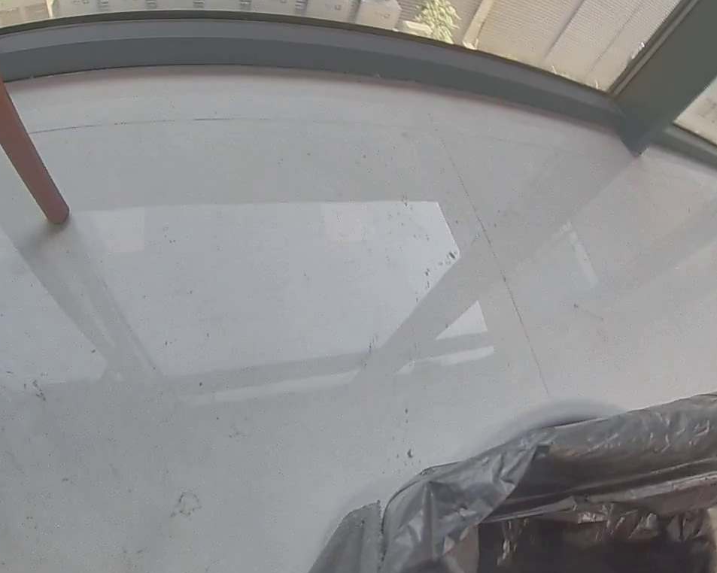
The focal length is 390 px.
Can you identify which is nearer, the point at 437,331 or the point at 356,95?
the point at 437,331

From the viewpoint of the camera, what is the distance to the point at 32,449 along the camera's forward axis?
28.4 centimetres

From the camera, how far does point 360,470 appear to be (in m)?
0.358

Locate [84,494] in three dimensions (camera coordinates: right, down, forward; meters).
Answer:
(-0.248, 0.182, 0.280)

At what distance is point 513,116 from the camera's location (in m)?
0.767

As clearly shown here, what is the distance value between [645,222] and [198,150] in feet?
2.878

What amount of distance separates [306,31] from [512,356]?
2.061ft

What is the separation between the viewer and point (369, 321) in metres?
0.442

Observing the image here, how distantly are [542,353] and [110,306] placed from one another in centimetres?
52.2

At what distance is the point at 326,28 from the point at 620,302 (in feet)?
2.298

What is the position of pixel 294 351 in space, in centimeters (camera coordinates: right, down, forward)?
(-6.7, 6.7, 40.1)

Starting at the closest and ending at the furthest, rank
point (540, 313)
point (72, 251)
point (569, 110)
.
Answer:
point (72, 251), point (540, 313), point (569, 110)

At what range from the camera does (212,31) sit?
56.5 cm

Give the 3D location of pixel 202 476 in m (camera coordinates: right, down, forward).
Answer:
(-0.144, 0.171, 0.319)

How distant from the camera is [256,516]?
31.3 centimetres

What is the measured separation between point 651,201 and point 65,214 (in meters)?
1.126

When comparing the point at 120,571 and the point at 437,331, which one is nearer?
the point at 120,571

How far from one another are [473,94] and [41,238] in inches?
31.40

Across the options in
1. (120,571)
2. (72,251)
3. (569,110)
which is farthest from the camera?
(569,110)

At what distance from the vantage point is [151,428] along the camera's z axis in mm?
327

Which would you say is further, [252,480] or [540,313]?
[540,313]

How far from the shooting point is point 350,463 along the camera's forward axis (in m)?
0.359

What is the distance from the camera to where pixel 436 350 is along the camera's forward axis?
0.445 meters
